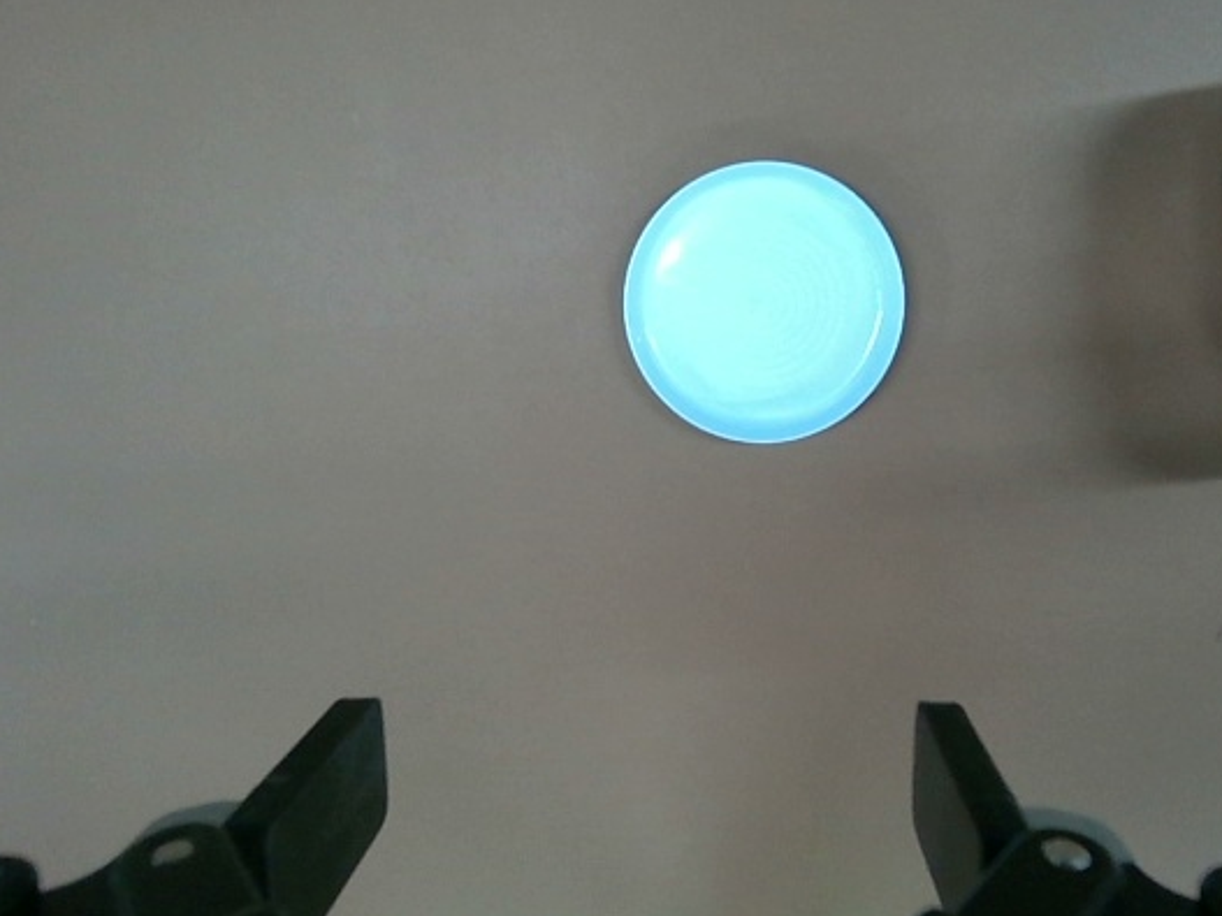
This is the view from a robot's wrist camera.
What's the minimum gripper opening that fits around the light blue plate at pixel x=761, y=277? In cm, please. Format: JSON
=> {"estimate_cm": 18.6}
